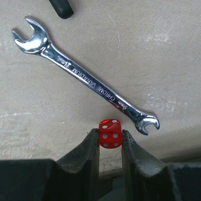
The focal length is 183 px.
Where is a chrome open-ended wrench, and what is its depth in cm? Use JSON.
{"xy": [83, 79], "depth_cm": 14.3}
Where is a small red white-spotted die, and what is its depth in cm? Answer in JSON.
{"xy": [110, 133], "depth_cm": 13.0}
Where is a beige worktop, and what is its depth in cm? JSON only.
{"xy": [192, 50], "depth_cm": 13.6}
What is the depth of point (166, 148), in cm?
17.3
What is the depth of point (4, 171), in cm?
3.2
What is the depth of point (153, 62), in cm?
13.9
